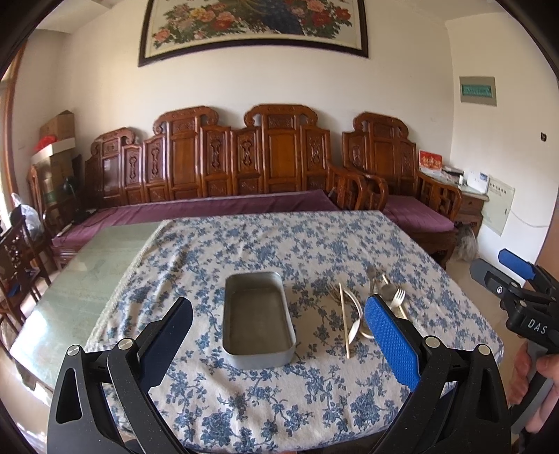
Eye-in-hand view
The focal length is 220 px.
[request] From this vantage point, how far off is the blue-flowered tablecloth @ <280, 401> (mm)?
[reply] 269
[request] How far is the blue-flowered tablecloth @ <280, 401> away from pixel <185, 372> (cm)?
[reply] 17.1
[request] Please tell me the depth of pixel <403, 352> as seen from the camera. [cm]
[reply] 7.1
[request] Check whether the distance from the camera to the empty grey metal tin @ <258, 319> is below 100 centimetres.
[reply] Yes
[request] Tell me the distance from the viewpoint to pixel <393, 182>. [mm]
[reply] 1516
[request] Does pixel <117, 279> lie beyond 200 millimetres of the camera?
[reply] Yes
